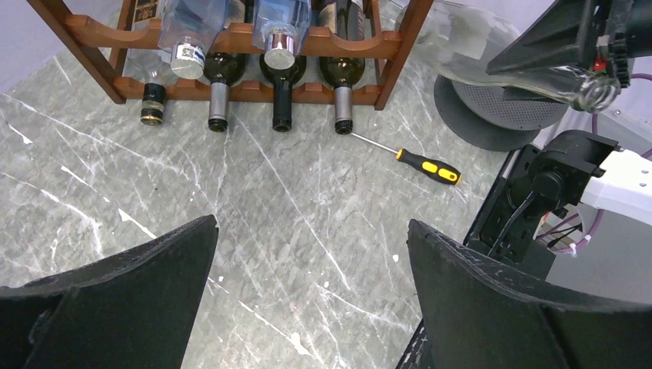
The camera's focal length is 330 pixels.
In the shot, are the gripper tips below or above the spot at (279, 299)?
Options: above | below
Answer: above
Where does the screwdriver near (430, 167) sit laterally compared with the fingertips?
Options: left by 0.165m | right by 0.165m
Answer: right by 0.165m
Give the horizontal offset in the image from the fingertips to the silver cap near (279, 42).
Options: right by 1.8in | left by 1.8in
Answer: left by 1.8in
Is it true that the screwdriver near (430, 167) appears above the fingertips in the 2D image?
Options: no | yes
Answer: yes
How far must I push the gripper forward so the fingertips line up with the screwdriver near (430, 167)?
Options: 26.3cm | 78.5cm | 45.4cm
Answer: 26.3cm
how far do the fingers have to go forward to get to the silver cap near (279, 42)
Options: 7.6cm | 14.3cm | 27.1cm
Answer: 27.1cm
